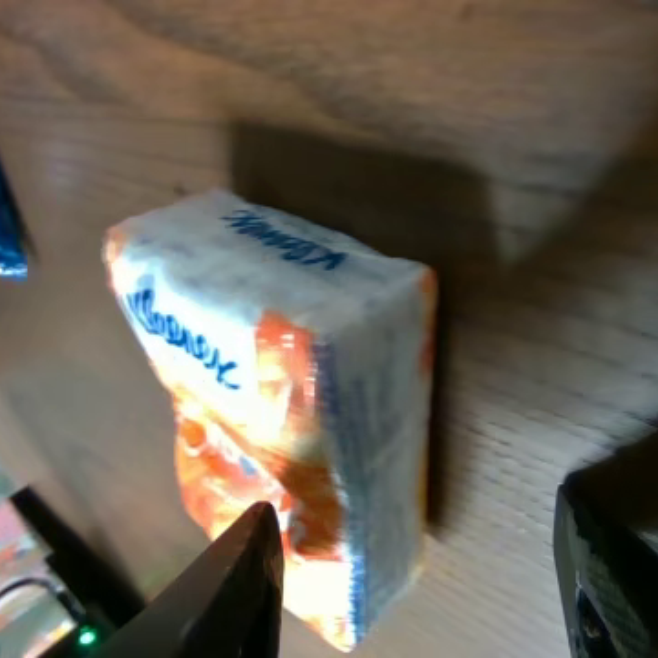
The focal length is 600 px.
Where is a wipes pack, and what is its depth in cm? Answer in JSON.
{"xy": [284, 318], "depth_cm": 7.5}
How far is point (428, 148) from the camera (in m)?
0.081
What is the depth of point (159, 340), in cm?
9.3
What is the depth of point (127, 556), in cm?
39.3
